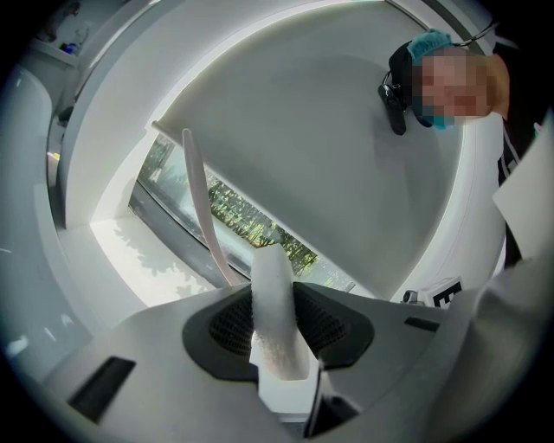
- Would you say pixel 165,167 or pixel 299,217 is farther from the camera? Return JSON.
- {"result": "pixel 165,167"}
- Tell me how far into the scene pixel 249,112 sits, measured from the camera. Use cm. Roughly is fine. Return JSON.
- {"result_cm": 21}
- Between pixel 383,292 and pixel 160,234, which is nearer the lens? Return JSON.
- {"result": "pixel 383,292"}
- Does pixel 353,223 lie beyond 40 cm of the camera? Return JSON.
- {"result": false}
